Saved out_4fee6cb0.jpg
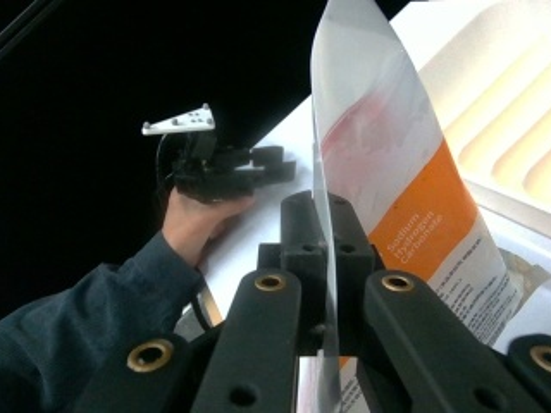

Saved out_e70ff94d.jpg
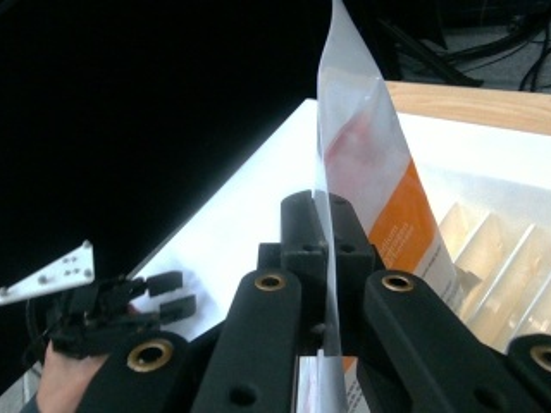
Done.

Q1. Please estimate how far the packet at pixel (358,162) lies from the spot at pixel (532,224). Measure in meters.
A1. 0.177 m

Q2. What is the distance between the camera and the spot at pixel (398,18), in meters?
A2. 1.437 m

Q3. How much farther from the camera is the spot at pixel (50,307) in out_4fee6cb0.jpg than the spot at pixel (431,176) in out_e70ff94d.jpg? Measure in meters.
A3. 0.153 m

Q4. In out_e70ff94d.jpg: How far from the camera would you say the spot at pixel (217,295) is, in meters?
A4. 0.420 m

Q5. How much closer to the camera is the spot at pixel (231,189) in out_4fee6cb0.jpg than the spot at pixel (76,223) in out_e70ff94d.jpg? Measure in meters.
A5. 0.500 m

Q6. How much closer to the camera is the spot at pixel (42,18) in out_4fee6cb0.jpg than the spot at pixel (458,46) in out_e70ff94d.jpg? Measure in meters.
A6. 0.750 m

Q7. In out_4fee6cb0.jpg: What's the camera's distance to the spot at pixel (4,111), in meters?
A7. 0.892 m

